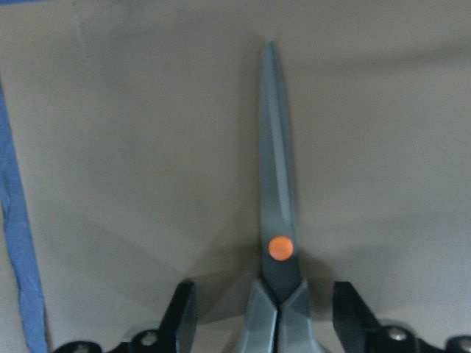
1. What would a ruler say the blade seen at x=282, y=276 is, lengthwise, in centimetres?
10 centimetres.
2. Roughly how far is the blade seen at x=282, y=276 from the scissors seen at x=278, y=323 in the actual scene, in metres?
0.02 metres.
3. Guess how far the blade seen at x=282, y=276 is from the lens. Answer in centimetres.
14 centimetres.
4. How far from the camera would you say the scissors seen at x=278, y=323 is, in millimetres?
144 millimetres.
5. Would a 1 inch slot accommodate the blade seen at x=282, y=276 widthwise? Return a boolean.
True
